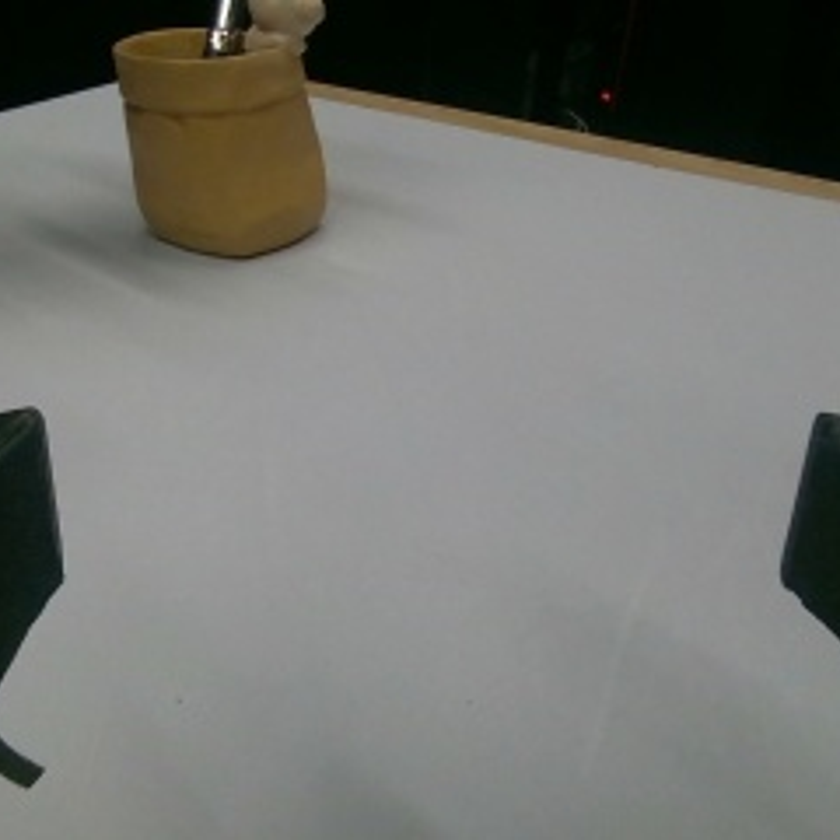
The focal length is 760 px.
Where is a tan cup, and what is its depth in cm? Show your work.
Pixel: (222, 141)
Opposite edges: (130, 155), (313, 125)
Size in pixels = sqrt((313 - 130)**2 + (155 - 125)**2) = 185 px
Actual size ~ 7.7 cm
Distance from the camera = focal length * actual size / size in pixels = 760 * 7.7 / 185 = 31.6 cm
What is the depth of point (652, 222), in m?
0.34
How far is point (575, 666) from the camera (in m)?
0.16
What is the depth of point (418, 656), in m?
0.16
